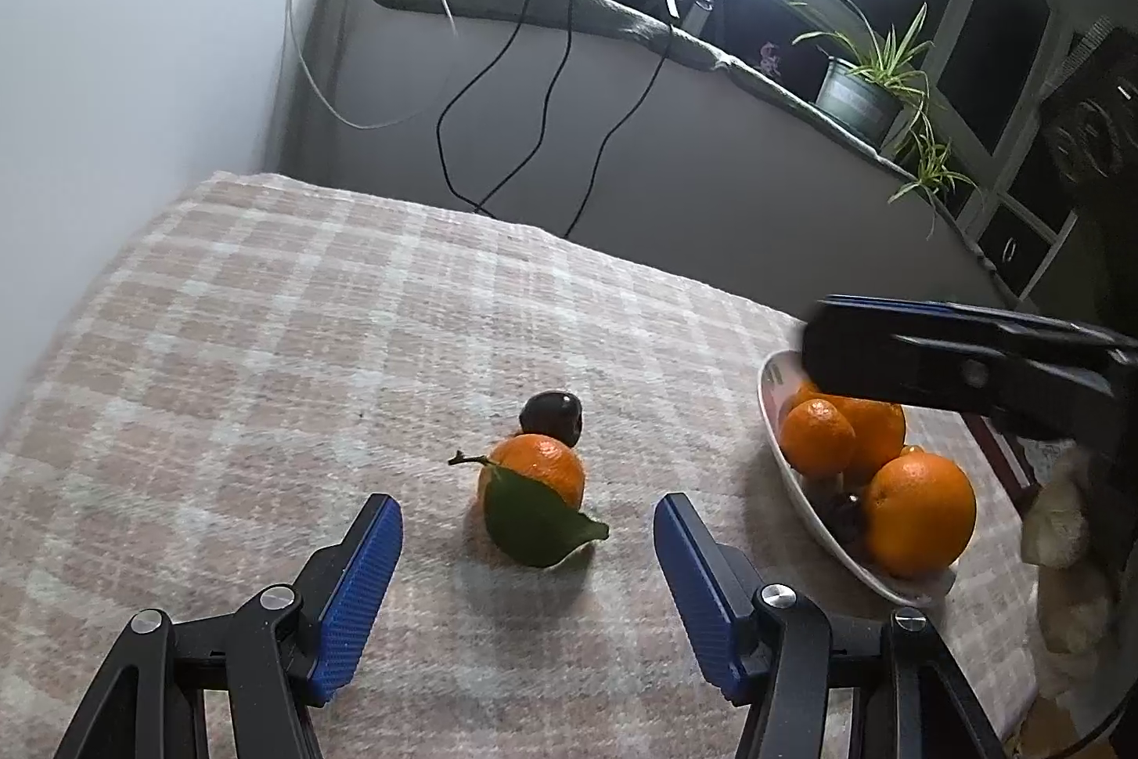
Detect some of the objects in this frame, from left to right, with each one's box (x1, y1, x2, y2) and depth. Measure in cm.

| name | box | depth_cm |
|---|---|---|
| large orange | [478, 433, 585, 509] | 15.6 |
| black olive | [519, 391, 582, 448] | 19.1 |
| white bowl | [758, 350, 956, 609] | 25.5 |
| large orange | [778, 398, 856, 479] | 18.6 |
| large orange | [827, 396, 906, 485] | 20.2 |
| large orange | [863, 451, 977, 578] | 16.1 |

